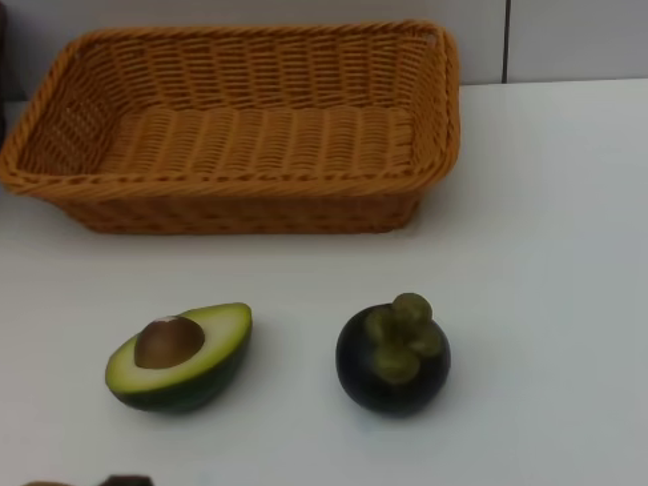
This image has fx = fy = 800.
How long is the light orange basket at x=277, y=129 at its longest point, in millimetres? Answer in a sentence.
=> Tip to tip, the light orange basket at x=277, y=129 measures about 302 millimetres.
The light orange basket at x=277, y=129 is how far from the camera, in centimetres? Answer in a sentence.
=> The z-distance from the camera to the light orange basket at x=277, y=129 is 65.4 centimetres.
